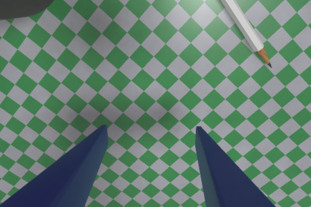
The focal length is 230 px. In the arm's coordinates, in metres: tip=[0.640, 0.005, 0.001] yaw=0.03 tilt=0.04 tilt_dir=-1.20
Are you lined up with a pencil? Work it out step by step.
Pencil: pixel (234, 9)
Where the gripper would land: (155, 96)
Offset right in the image: about 0.066 m
Offset up in the image: about 0.082 m
Image right, in the arm's axes = (cos(yaw), sin(yaw)) = (cos(0.03), sin(0.03)) = (1.000, 0.030)
Image up, in the arm's axes = (-sin(yaw), cos(yaw)) = (-0.030, 1.000)
Move = offset right * image right + offset up * image up = 0.066 * (1.000, 0.030) + 0.082 * (-0.030, 1.000) = (0.064, 0.084) m
Target = tip + move = (0.640, 0.005) + (0.064, 0.084) = (0.704, 0.089) m
Distance to move = sqrt(0.064^2 + 0.084^2) = 0.106 m
Lined up (within 0.02 m)? 0.106 >= 0.02, so no
